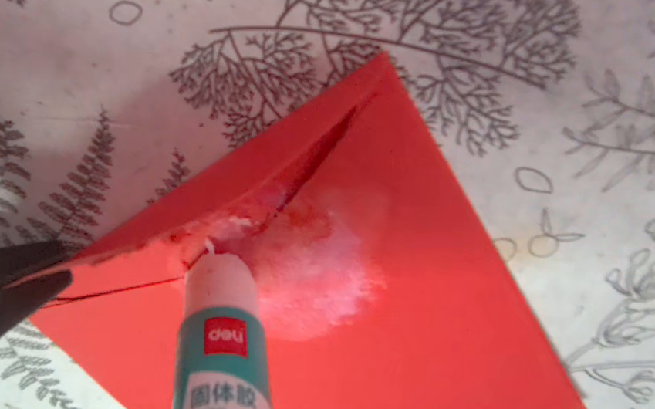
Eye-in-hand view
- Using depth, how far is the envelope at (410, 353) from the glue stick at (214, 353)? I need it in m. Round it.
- Around 0.08m.
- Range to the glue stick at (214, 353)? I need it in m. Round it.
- I'd estimate 0.09m.
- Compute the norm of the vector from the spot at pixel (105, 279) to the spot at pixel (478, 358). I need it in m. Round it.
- Estimated: 0.10m.
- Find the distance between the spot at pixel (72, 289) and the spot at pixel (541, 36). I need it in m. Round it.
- I get 0.12m.
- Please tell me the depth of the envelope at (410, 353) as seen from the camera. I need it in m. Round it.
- It's 0.16m away.
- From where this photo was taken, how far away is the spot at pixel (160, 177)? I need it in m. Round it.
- 0.11m or so.
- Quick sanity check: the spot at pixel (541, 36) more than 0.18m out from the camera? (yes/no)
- No.
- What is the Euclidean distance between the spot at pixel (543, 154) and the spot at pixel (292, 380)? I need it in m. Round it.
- Around 0.08m.
